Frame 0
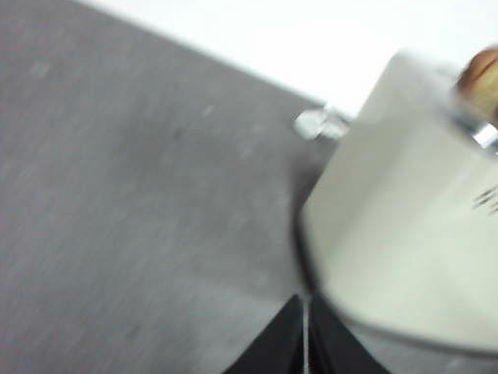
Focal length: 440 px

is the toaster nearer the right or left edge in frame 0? Right.
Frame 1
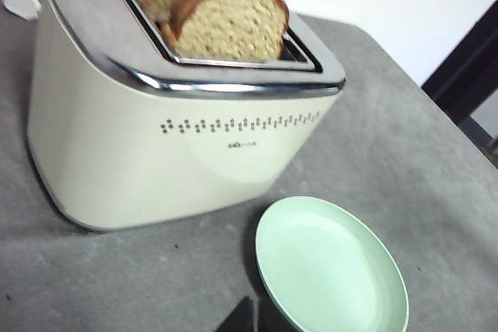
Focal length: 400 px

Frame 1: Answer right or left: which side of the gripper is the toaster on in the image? Left.
